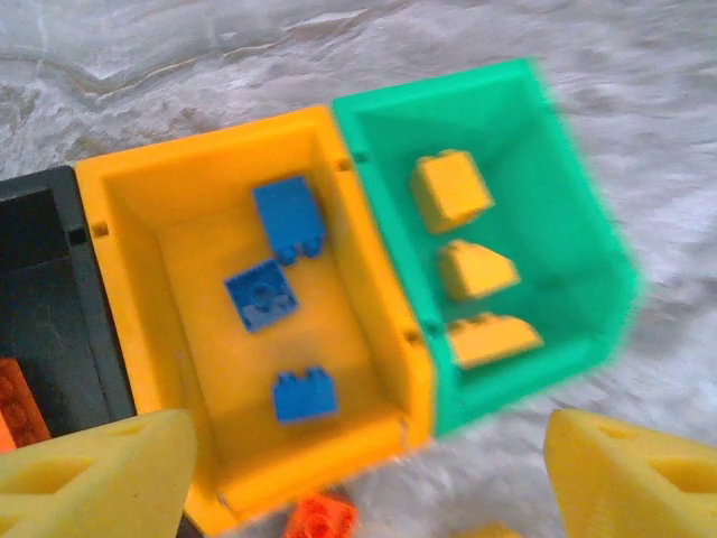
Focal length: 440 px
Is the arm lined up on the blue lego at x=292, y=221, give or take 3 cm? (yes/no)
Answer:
no
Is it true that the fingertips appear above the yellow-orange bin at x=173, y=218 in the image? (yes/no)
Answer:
no
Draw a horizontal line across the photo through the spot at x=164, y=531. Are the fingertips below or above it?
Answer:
above
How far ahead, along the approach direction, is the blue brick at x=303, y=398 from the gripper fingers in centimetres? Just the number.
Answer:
10.6
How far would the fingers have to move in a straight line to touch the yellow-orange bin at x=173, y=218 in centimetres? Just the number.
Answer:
20.8
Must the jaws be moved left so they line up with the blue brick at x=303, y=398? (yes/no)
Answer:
yes
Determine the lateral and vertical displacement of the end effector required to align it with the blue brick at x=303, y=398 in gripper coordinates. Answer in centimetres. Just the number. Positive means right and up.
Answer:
-3.4, -8.5
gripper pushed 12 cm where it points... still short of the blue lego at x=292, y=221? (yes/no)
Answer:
yes
